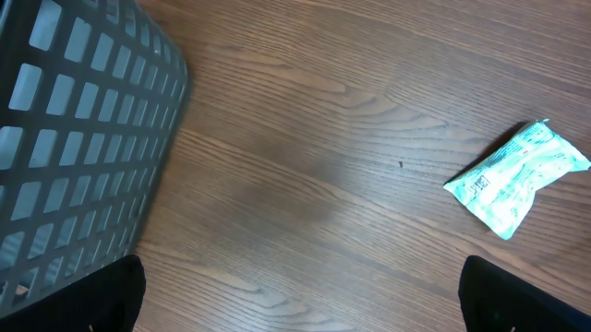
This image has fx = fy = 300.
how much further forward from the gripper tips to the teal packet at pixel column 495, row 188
approx. 0.224 metres

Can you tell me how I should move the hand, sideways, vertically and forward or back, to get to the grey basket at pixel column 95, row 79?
left by 0.148 metres, then up by 0.034 metres, then forward by 0.153 metres

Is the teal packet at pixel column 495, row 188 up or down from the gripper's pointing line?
down

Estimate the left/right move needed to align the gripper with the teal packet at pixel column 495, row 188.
right by 0.226 metres

